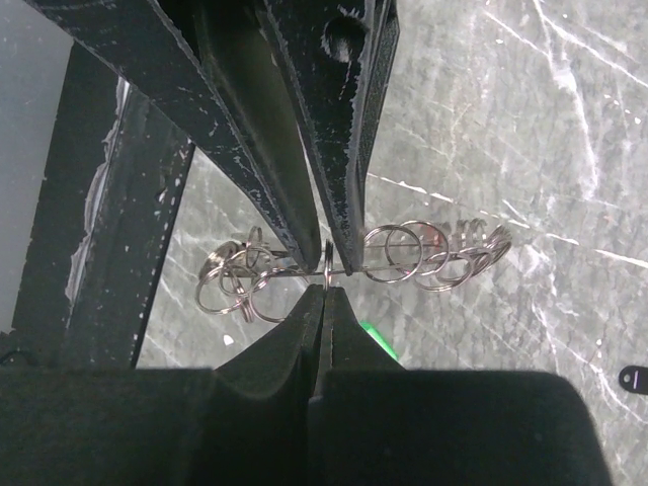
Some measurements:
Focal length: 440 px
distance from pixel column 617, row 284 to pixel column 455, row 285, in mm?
126 mm
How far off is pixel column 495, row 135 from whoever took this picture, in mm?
333 mm
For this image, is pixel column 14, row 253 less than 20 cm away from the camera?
no
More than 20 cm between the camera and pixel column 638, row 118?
yes
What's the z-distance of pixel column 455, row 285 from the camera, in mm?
352 mm
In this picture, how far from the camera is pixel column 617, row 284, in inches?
13.2 in
